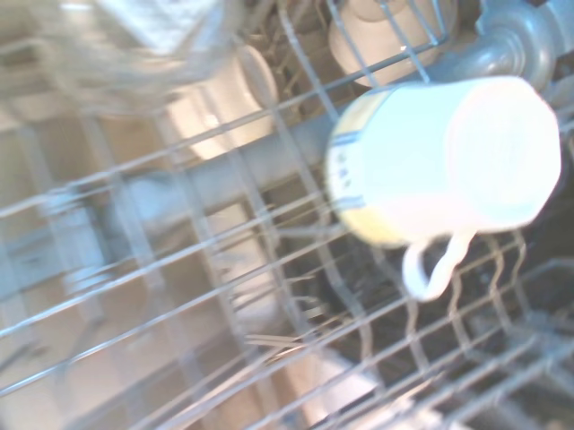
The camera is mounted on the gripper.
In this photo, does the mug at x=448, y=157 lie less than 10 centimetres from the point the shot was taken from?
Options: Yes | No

No

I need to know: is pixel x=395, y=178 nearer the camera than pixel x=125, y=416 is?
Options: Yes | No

Yes

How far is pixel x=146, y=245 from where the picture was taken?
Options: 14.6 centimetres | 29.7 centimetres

29.7 centimetres

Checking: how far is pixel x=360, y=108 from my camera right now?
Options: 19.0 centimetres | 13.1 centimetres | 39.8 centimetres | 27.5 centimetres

27.5 centimetres

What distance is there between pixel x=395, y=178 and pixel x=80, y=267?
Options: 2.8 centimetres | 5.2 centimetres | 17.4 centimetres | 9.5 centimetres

17.4 centimetres

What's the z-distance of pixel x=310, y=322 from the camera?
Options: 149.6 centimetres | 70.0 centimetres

70.0 centimetres

